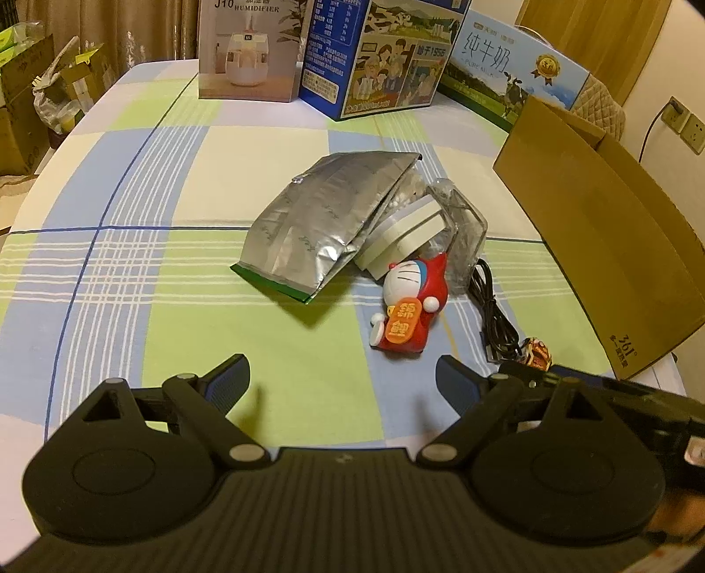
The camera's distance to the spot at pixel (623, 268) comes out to 238 mm.
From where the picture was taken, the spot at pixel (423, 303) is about 201 mm away.
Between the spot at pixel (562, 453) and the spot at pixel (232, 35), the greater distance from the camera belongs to the spot at pixel (232, 35).
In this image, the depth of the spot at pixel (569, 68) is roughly 381 mm.
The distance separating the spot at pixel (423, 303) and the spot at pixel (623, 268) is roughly 231 mm.
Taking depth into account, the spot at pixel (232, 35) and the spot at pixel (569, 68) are 542 mm apart.
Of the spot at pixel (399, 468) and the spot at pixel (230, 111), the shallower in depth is the spot at pixel (399, 468).
